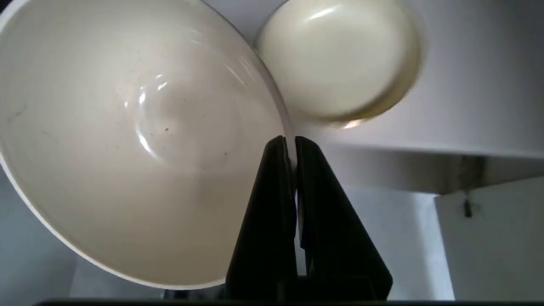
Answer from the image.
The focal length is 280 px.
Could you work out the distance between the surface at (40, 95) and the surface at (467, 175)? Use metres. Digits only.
0.513

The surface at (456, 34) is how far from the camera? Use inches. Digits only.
10.2

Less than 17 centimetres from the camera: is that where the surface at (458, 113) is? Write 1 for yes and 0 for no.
0

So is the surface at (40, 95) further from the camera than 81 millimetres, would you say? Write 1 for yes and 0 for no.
1

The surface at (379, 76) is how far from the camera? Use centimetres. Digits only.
26.7

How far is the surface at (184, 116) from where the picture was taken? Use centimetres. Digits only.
18.0

